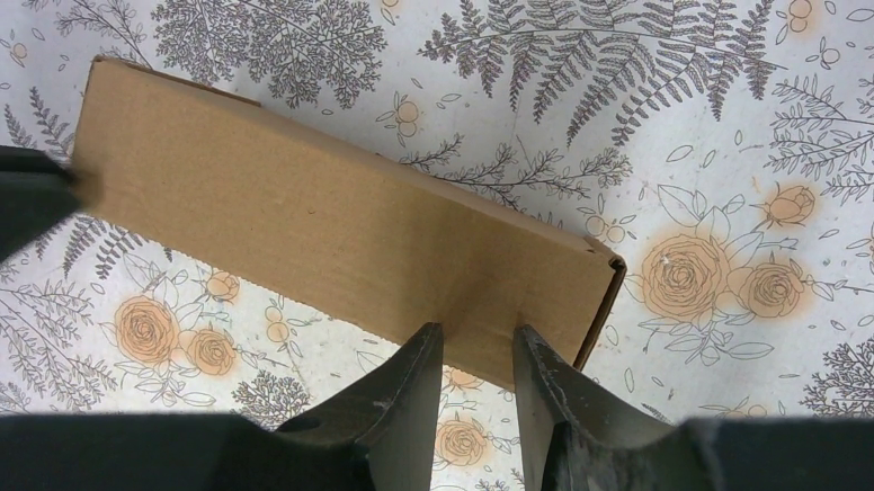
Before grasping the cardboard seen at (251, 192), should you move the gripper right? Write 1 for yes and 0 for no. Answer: 0
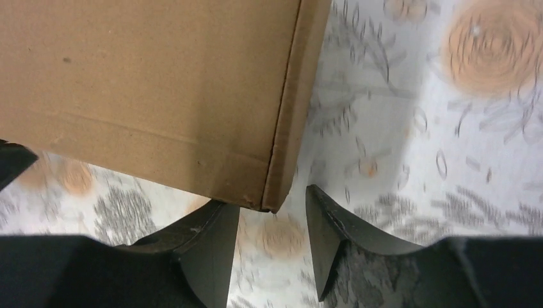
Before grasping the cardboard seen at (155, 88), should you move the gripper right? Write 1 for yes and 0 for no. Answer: 0
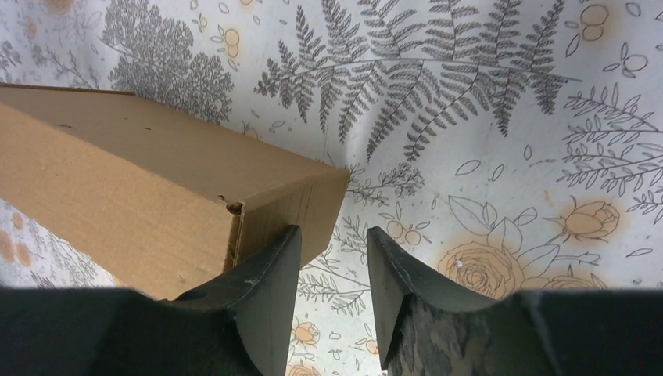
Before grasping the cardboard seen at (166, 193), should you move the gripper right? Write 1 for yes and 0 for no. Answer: 0
